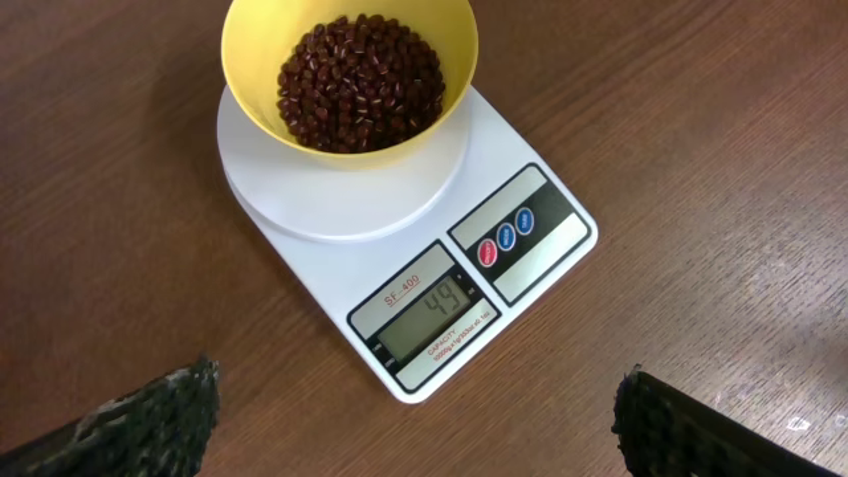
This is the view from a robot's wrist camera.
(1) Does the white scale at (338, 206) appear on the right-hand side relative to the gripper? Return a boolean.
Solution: False
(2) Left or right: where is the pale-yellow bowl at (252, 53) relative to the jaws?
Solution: Left
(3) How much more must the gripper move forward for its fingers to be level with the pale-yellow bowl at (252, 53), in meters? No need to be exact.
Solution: 0.16 m
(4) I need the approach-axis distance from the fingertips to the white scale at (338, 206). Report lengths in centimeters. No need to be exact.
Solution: 15 cm
